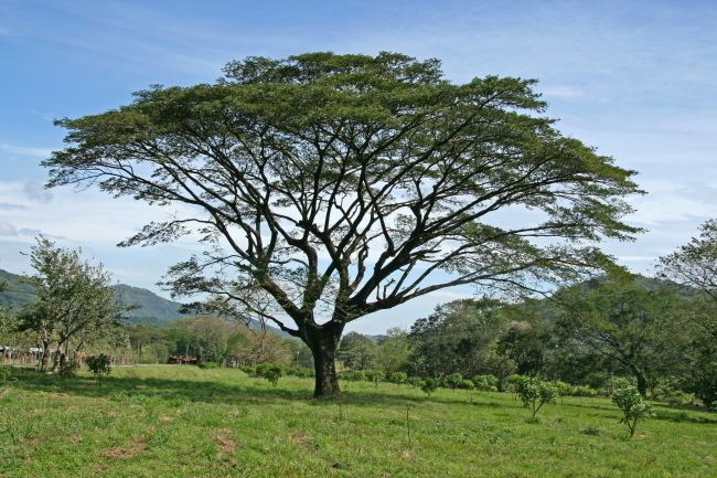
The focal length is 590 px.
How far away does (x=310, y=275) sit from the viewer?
20156 millimetres

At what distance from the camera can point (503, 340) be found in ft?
192

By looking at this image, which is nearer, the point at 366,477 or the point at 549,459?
the point at 366,477

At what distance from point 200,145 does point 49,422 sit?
39.6 ft

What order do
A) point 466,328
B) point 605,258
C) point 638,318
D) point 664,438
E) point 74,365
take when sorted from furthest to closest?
point 466,328, point 638,318, point 74,365, point 605,258, point 664,438

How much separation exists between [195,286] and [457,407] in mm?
10924

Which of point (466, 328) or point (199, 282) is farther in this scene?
point (466, 328)

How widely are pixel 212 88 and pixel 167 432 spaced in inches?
426

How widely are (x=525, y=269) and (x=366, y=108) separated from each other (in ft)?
32.7

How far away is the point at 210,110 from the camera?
17953 millimetres

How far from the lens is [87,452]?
9789 mm

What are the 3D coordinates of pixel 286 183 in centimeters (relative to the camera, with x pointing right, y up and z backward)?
(-289, 221, -2381)

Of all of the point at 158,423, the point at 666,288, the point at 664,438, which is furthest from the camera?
the point at 666,288

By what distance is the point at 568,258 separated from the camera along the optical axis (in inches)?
873

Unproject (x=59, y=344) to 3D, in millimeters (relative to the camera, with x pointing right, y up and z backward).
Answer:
(-13504, -4775, -26812)

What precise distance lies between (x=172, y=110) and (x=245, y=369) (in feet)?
97.6

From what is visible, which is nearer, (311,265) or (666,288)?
(311,265)

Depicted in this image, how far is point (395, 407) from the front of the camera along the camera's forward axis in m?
20.5

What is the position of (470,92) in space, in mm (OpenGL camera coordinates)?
(3227, 4229, -17141)

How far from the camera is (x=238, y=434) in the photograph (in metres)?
11.8

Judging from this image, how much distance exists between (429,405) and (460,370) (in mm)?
37429

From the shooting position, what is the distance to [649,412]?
1747cm

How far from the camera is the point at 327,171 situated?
79.0 feet
